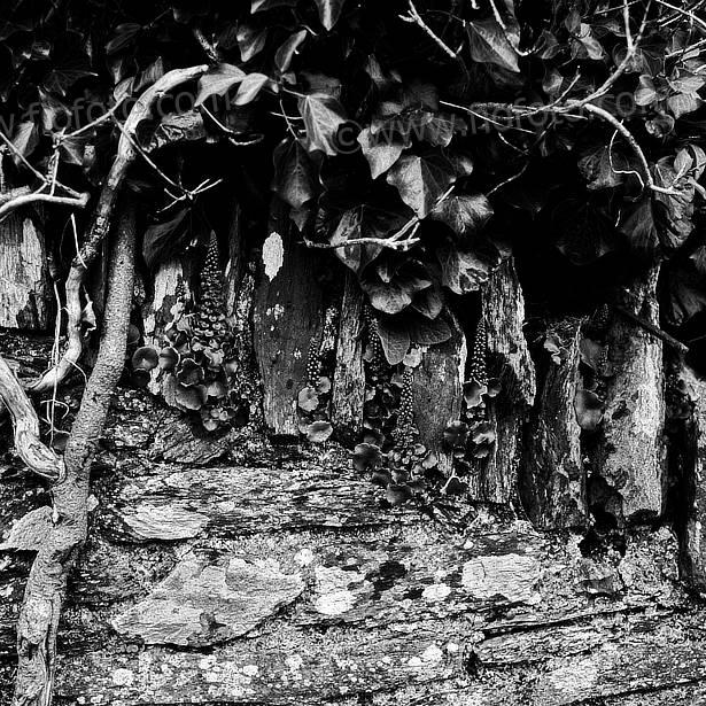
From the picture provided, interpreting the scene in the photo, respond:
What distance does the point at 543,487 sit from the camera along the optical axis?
2575mm

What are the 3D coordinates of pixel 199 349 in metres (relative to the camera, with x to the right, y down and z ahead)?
(-0.51, -0.01, 2.38)

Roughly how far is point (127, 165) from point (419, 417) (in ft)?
4.13

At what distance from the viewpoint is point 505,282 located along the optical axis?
2499 millimetres

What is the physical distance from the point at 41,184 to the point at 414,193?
1206 millimetres

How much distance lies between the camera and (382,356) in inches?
96.5

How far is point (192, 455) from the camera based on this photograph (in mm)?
2444

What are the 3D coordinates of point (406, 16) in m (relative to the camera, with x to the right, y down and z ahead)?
(0.16, -0.98, 2.11)

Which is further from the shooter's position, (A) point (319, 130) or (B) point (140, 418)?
(B) point (140, 418)

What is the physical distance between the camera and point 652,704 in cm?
258

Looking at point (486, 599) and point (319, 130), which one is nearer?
point (319, 130)

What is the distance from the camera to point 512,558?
2.53 m

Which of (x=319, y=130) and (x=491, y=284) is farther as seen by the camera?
(x=491, y=284)

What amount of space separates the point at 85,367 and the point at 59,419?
196mm

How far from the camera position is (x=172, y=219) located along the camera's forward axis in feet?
7.76

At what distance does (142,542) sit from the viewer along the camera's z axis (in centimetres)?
242

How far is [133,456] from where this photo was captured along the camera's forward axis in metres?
2.44

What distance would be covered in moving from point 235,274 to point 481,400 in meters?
0.94

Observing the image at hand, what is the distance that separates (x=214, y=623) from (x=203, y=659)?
0.13 meters

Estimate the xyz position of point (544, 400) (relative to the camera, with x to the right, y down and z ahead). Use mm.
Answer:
(687, 170, 2613)

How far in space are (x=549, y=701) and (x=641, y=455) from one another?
0.92m
